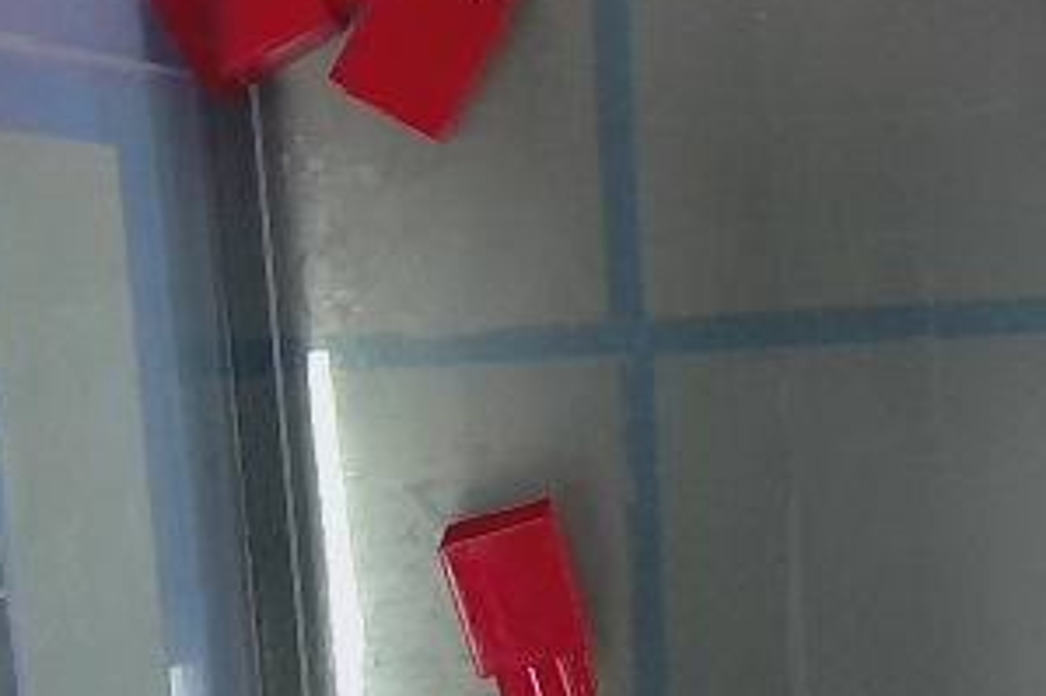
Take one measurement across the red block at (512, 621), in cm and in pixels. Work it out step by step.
True size ≈ 2.9 cm
Endpoints: (467, 635), (578, 603)
Size in the image = sqrt((578 - 467)^2 + (635 - 603)^2) = 116 px
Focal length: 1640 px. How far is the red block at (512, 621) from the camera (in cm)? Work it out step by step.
Depth = focal length * true size / size in the image = 1640 * 2.9 / 116 = 41.0 cm
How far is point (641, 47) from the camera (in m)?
0.43
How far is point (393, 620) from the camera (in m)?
0.45
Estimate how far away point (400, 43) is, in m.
0.40
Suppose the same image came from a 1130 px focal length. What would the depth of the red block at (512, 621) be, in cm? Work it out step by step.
Depth = focal length * true size / size in the image = 1130 * 2.9 / 116 = 28.2 cm
